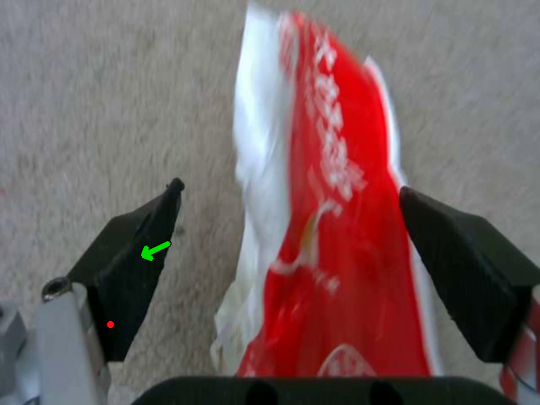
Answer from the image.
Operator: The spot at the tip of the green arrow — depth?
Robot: Relative to the camera, the spot at the tip of the green arrow sits at a depth of 92 millimeters.
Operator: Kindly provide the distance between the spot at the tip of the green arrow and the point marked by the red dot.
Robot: The actual distance between the spot at the tip of the green arrow and the point marked by the red dot is close to 20 millimeters.
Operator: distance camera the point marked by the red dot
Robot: The scene depth at the point marked by the red dot is 76 millimeters.
